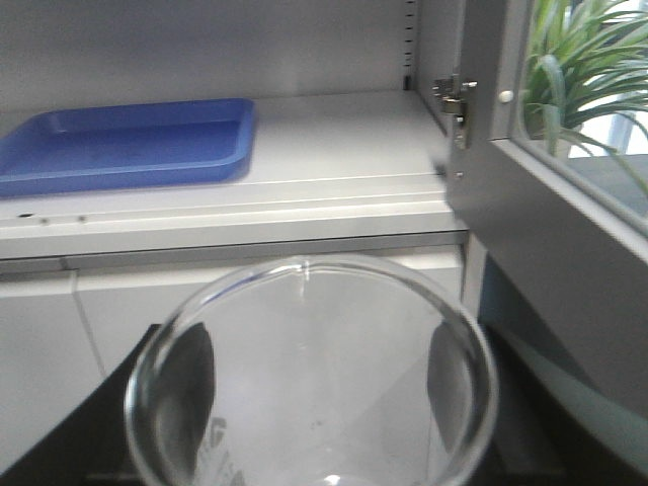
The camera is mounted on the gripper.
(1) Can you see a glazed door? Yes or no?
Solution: yes
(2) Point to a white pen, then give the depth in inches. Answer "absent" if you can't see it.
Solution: absent
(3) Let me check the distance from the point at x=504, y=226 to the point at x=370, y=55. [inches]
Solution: 22.1 inches
